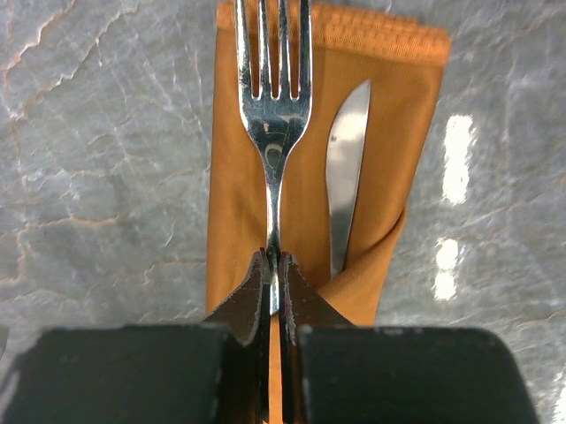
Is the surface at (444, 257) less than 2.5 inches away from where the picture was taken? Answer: No.
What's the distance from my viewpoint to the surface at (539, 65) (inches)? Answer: 4.9 inches.
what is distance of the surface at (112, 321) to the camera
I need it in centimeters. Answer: 22.3 centimeters.
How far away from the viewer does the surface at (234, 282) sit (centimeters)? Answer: 17.1 centimeters.
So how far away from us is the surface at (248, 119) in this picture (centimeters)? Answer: 12.2 centimeters.
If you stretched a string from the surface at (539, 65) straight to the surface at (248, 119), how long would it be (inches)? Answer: 4.2 inches.
